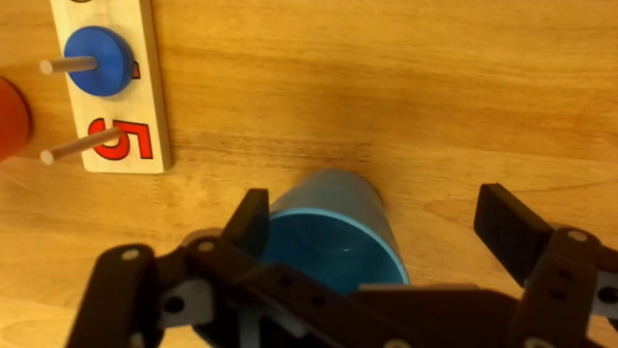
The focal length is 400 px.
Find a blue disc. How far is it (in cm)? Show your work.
Pixel: (95, 42)
Opposite edges: (90, 26), (108, 95)
Apparent size = √((108 − 90)² + (95 − 26)²) = 71 px
Physical size ≈ 3.7 cm
Distance = focal length × physical size / apparent size = 400 × 3.7 / 71 = 20.8 cm
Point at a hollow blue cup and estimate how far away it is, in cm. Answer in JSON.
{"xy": [330, 238], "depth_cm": 23.4}
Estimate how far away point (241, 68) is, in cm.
22.5
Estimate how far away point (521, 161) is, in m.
0.212
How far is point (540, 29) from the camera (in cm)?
19.3
